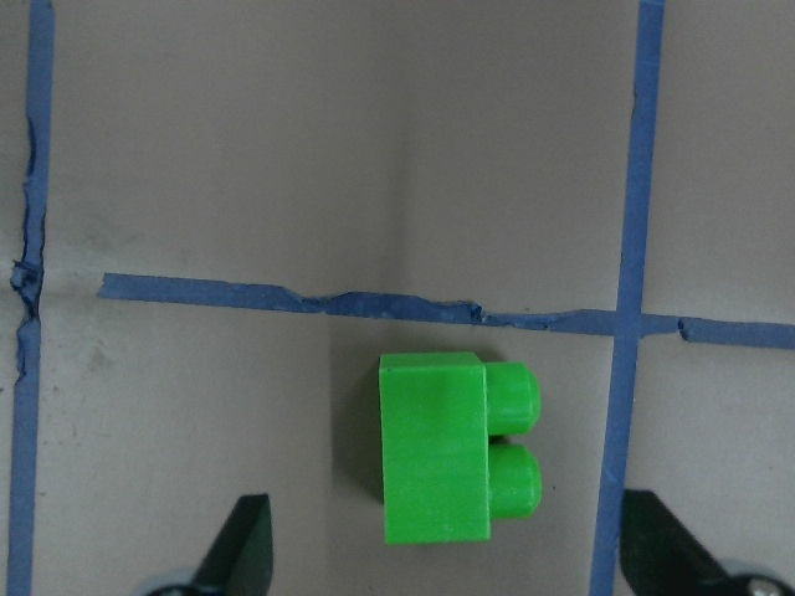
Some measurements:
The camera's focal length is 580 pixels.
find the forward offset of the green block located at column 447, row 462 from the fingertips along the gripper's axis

1.6 inches along the approach axis.

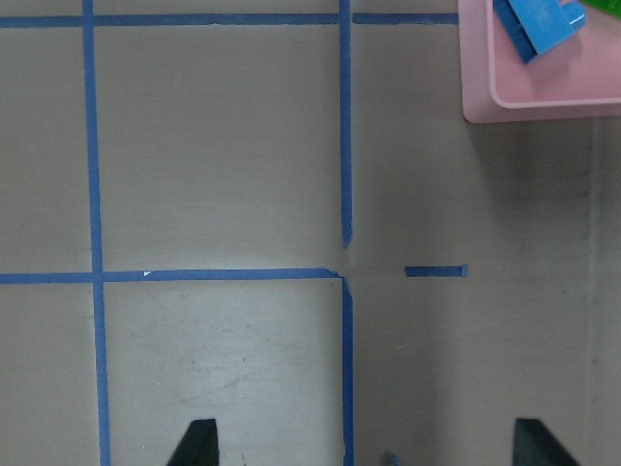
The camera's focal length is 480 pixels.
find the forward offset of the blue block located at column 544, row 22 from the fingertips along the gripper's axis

11.5 inches along the approach axis.

